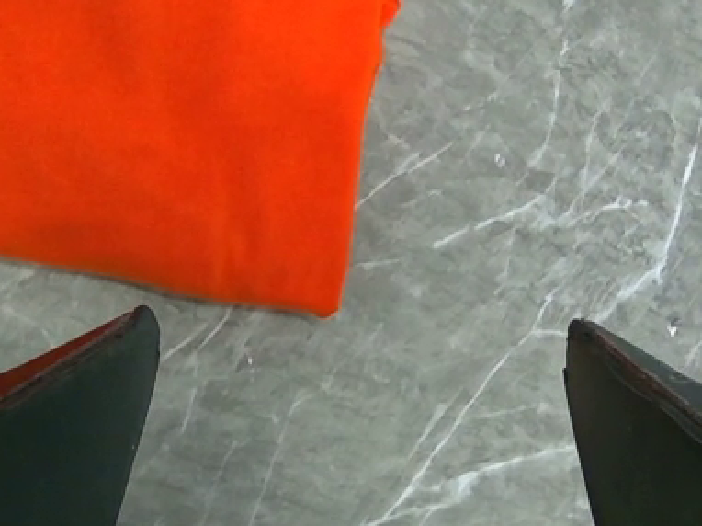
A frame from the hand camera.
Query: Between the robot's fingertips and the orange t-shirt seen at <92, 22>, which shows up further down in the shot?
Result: The robot's fingertips.
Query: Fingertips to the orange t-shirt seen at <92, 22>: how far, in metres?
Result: 0.20 m.
